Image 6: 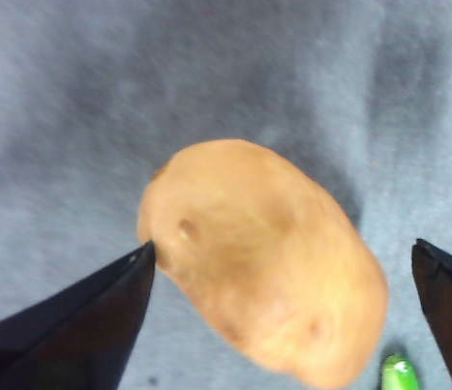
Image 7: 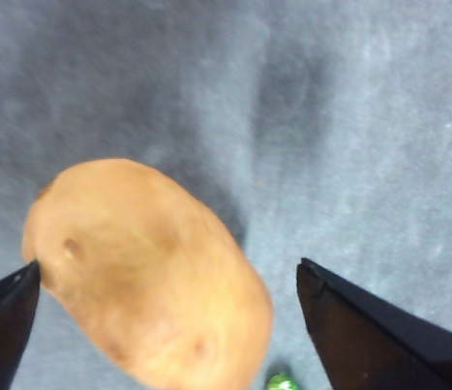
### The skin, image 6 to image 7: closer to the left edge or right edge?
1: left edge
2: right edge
1

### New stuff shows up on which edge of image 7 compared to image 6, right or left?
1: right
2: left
1

